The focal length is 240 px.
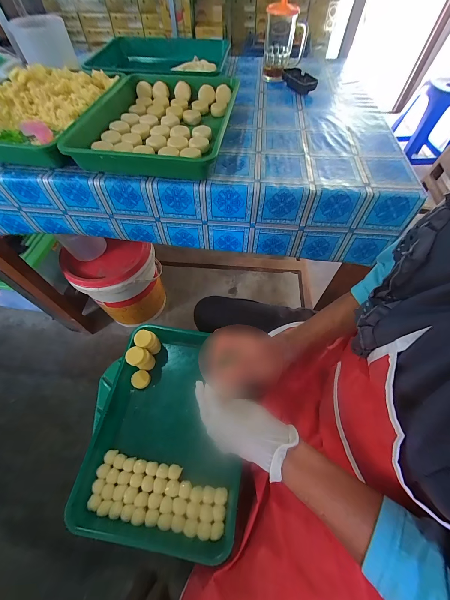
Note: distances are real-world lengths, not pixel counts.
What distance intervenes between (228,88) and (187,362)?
629 millimetres

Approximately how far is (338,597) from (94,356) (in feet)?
3.15

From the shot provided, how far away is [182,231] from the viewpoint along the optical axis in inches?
19.61

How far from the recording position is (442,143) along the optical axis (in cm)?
159.8

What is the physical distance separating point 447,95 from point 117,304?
6.560 ft

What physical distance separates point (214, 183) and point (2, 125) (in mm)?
521

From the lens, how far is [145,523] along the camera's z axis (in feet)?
1.30

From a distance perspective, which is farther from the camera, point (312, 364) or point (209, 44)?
point (209, 44)

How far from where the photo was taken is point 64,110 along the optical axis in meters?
0.51

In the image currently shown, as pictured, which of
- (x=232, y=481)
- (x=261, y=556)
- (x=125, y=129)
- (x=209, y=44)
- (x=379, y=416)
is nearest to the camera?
(x=379, y=416)

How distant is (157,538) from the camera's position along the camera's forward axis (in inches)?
14.87

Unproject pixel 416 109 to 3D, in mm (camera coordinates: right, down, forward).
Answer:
(1100, -1090, 1366)

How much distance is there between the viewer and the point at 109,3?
46.75 inches

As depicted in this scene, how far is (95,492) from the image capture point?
1.368 feet

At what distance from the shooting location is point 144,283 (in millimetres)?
862

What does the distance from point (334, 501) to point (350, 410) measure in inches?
4.68

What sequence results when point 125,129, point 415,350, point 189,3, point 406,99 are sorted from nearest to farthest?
1. point 415,350
2. point 125,129
3. point 189,3
4. point 406,99

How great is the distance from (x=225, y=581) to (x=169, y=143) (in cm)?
73.9

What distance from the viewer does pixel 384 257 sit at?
0.36m

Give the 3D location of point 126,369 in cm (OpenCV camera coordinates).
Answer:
(-21.8, 15.3, 52.8)

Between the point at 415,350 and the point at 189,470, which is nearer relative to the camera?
the point at 415,350

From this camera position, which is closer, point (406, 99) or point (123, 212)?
point (123, 212)

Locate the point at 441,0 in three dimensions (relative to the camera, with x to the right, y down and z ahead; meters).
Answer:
(1.189, -1.645, 1.308)
